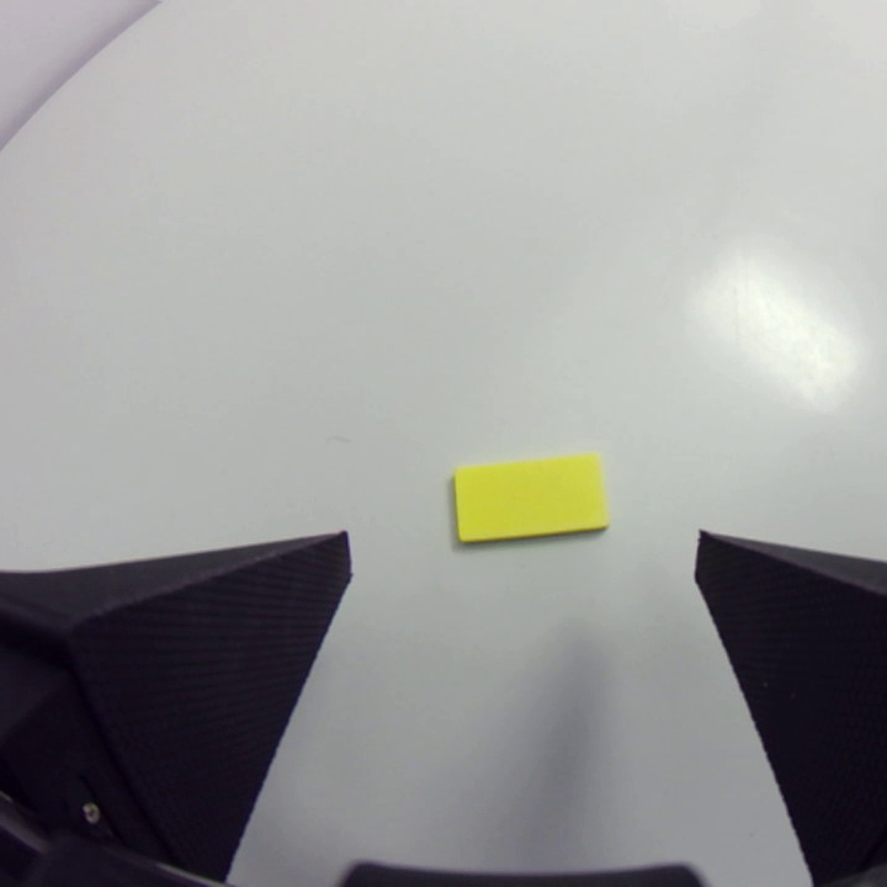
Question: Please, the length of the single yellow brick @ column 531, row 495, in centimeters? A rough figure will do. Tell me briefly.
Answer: The longest side of the single yellow brick @ column 531, row 495 is approximately 4 centimeters.

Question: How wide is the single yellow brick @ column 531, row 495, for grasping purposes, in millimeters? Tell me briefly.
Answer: The single yellow brick @ column 531, row 495 measures 22 millimeters across.

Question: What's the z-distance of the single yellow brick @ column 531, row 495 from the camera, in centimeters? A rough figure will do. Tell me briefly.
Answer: Along the camera's viewing axis, the single yellow brick @ column 531, row 495 is 16 centimeters out.

